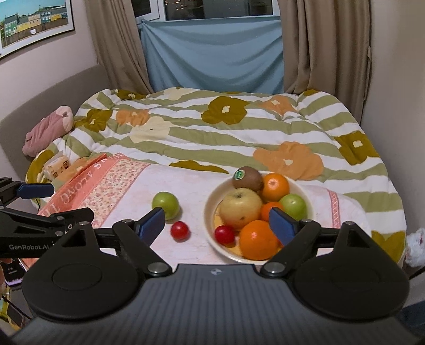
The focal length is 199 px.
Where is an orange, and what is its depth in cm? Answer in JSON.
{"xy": [257, 238], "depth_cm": 26.1}
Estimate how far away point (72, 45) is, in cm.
109.2
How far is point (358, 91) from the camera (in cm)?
104.1
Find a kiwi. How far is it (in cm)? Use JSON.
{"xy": [246, 177], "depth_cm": 34.6}
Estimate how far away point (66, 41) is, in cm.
101.2
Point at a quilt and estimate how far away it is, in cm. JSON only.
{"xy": [212, 132], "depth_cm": 92.6}
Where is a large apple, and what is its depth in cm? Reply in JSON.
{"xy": [240, 207], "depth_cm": 29.8}
